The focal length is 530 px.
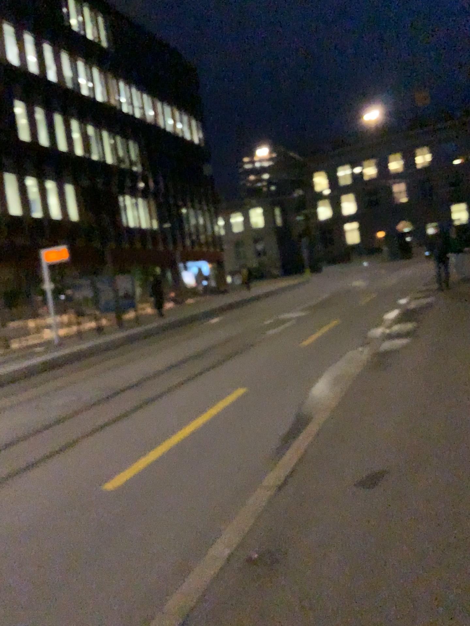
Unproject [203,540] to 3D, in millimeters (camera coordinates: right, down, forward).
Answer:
(-187, 1427, 3221)

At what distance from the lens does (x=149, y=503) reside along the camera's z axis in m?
3.86

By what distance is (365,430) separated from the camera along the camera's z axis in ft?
14.4

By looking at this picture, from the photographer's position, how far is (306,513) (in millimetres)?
3127

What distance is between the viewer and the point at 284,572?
2.57 metres

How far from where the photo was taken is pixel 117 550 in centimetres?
326

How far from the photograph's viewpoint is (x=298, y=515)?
3113mm

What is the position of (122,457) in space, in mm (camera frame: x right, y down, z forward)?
(-1035, 1405, 4914)

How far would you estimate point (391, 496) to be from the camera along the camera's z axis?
3.16 metres

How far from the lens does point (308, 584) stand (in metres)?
2.44

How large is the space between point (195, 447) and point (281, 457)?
1.03 meters

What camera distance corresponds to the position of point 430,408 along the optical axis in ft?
15.1

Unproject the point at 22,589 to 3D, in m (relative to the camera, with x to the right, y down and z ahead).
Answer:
(-1.19, 1.59, 2.96)

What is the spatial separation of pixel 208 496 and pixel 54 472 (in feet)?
5.65
